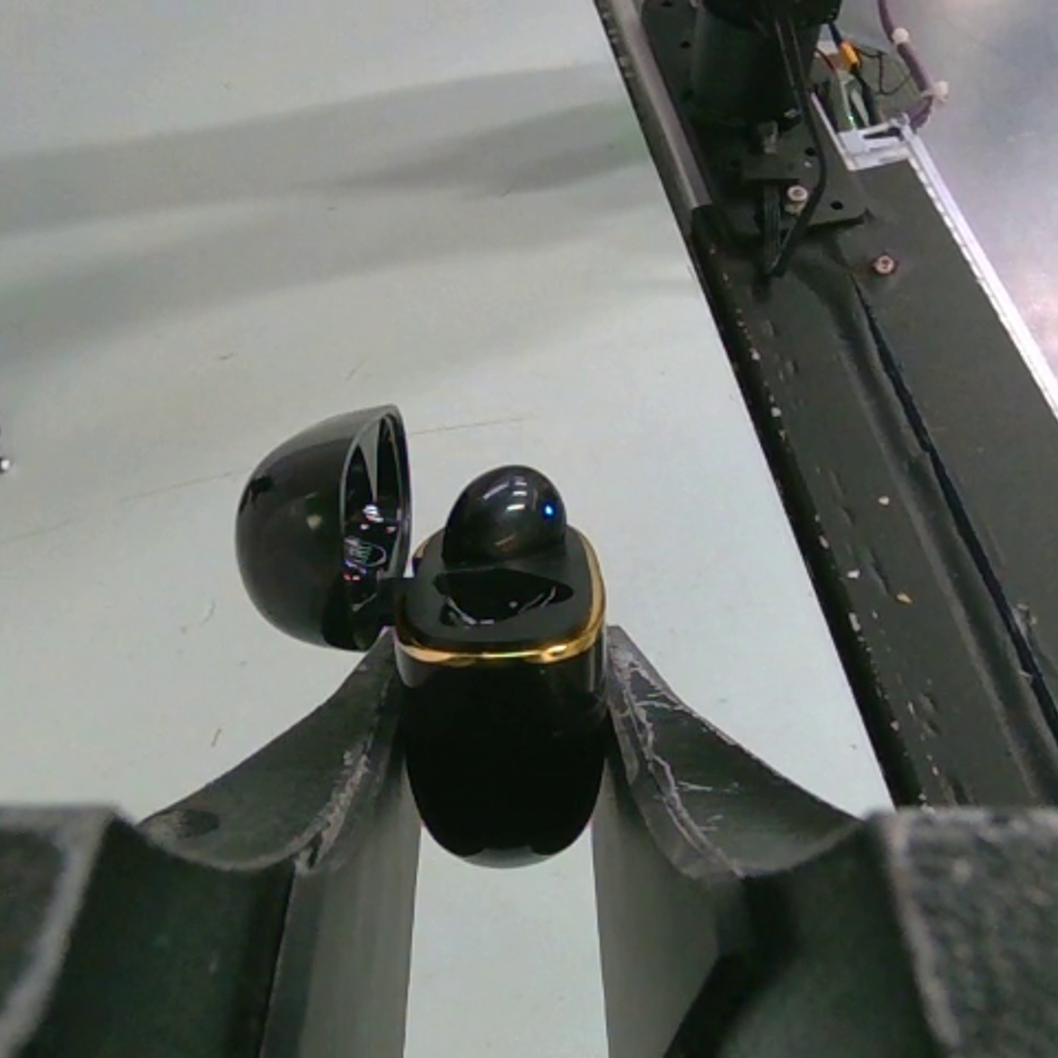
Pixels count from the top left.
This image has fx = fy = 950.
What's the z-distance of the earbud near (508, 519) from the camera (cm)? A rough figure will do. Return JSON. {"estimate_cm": 10}
